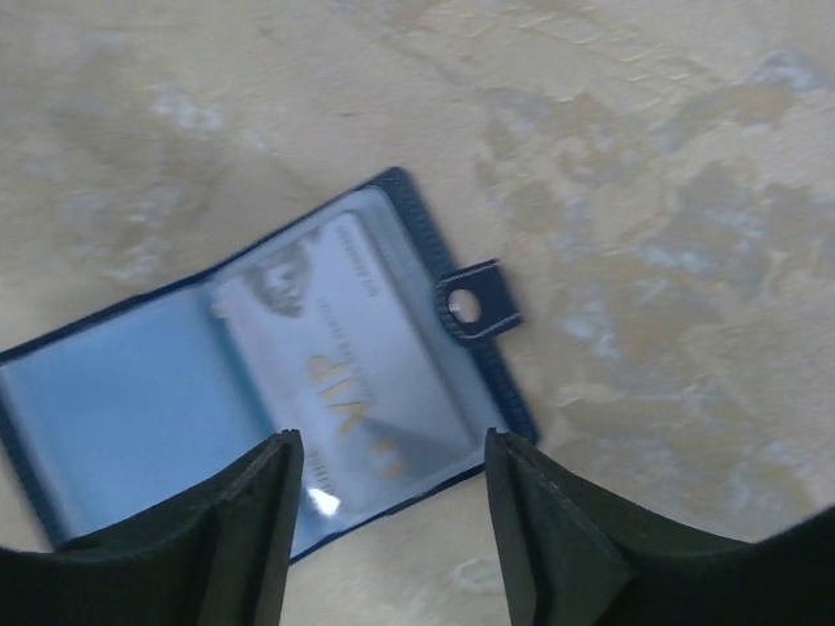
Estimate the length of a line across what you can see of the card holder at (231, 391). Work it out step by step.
True size ≈ 16.5 cm
Edge pixels: (34, 509), (507, 287)
Size in the image = √((507 - 34)² + (509 - 287)²) = 523 px
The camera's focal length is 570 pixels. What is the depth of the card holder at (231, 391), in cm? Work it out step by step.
Depth = focal length × true size / size in the image = 570 × 16.5 / 523 = 18.0 cm
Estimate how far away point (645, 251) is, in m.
0.183
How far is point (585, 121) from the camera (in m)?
0.186
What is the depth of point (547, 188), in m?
0.187
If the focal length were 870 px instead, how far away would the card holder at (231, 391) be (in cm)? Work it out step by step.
Depth = focal length × true size / size in the image = 870 × 16.5 / 523 = 27.4 cm
